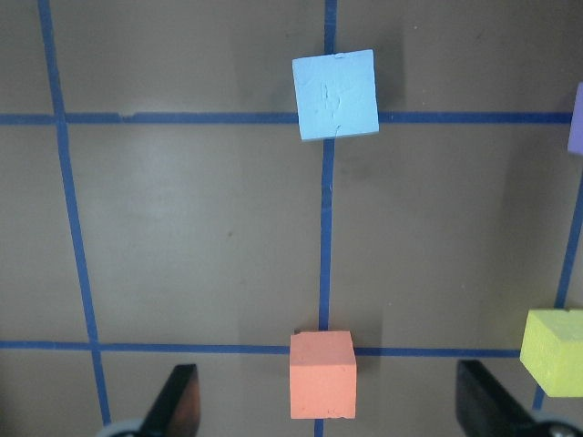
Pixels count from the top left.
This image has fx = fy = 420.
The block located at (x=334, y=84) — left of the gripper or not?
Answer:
No
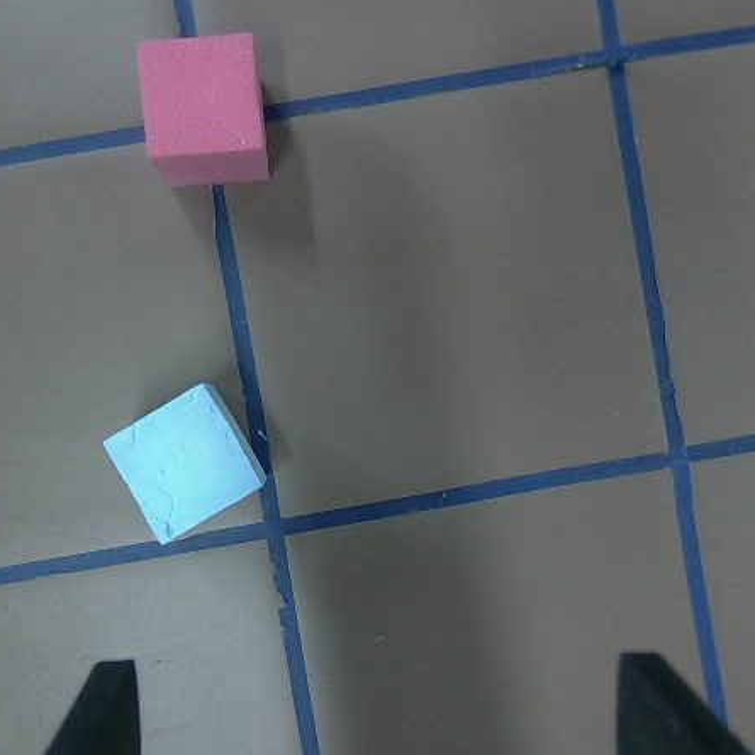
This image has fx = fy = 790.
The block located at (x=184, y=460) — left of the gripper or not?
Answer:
Yes
